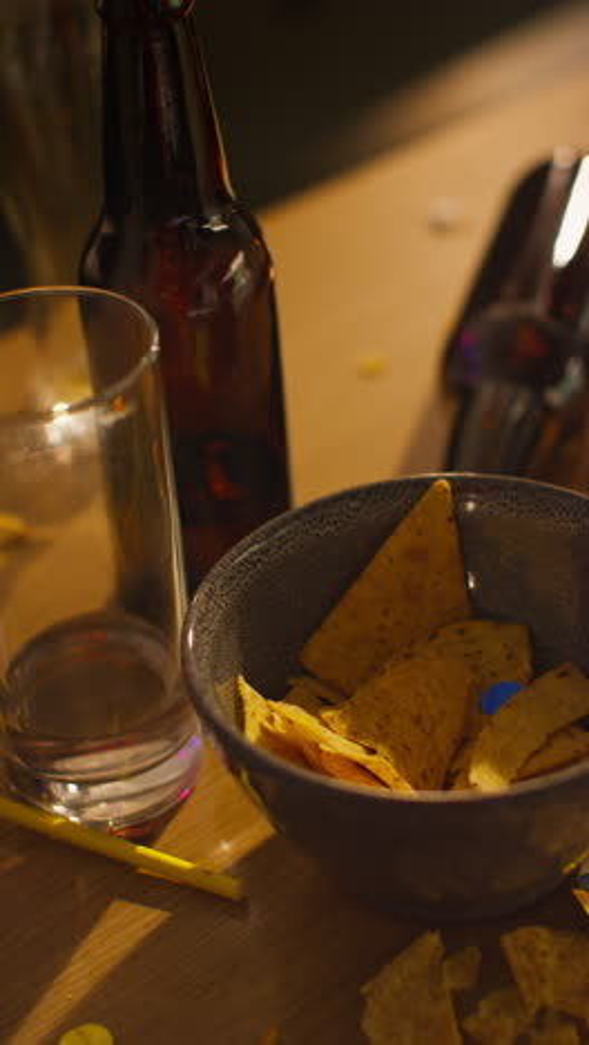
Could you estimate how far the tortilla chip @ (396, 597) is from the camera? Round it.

0.48 metres

